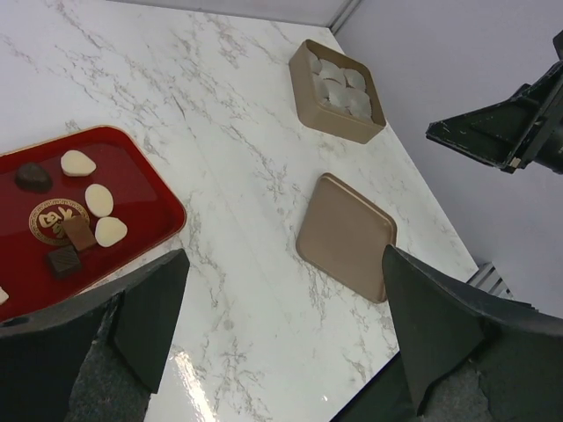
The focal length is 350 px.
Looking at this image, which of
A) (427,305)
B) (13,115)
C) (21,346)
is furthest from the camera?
(13,115)

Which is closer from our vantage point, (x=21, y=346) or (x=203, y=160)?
(x=21, y=346)

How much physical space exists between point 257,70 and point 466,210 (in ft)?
1.895

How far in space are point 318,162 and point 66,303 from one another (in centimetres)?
57.5

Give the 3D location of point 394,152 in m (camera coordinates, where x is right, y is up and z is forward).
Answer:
(0.250, 0.139, 0.794)

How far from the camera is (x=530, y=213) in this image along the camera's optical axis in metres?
0.728

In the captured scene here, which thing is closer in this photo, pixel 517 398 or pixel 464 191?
pixel 517 398

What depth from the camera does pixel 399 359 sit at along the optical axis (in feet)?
1.750

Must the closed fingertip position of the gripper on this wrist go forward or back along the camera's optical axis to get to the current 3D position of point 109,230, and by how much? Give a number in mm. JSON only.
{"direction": "forward", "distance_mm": 226}

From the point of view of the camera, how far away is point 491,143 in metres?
0.331

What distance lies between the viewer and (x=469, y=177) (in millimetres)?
794

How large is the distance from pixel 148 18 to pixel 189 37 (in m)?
0.070

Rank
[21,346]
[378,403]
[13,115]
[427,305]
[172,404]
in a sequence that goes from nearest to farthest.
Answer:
[21,346]
[427,305]
[172,404]
[13,115]
[378,403]

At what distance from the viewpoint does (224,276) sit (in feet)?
1.467

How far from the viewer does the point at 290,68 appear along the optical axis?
2.345 feet

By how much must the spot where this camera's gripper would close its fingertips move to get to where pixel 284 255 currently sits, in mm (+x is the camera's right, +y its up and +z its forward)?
(-1, -45, 361)

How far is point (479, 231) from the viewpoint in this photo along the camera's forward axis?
2.657ft

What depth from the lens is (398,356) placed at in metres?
0.540

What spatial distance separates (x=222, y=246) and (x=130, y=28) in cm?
38.4

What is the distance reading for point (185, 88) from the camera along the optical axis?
548 millimetres

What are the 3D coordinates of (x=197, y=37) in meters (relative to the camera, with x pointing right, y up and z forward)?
(-0.160, 0.316, 0.615)

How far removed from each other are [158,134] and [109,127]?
2.82 inches

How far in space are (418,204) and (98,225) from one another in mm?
625

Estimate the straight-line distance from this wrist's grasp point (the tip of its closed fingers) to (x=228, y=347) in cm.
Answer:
30.5

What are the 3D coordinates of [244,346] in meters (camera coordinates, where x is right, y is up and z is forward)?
(-0.052, -0.164, 0.420)

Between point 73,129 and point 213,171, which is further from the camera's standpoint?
point 213,171

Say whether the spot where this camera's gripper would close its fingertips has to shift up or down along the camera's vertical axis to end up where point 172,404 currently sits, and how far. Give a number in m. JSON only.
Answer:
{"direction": "down", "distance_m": 0.182}
